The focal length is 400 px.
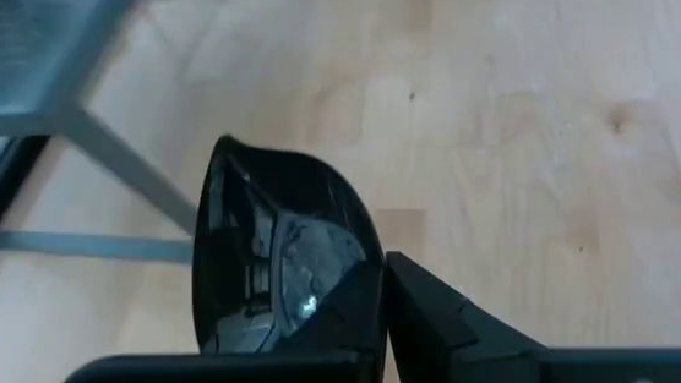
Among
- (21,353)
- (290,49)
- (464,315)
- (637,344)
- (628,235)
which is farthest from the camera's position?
(290,49)

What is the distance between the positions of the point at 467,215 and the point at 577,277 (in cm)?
6.5

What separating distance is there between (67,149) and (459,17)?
1.177ft

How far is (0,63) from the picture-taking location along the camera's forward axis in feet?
0.486

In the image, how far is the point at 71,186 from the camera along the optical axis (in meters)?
0.331

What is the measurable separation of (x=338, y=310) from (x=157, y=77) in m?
0.373

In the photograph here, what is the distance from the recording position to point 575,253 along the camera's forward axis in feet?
0.697

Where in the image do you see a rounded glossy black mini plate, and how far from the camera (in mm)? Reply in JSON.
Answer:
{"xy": [277, 252], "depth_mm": 107}

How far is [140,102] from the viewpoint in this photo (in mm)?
364

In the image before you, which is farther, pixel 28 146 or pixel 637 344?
pixel 28 146

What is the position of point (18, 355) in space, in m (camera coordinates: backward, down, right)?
(-0.263, 0.111, -0.216)

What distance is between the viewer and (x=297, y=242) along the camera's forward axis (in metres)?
0.106

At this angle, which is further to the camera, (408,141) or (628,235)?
(408,141)

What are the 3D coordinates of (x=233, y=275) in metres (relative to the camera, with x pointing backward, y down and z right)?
(-0.112, 0.024, -0.030)

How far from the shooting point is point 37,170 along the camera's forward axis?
0.351 metres

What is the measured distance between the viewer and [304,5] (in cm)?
37.7

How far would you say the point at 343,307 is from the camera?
72 millimetres

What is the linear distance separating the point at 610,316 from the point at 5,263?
411 millimetres
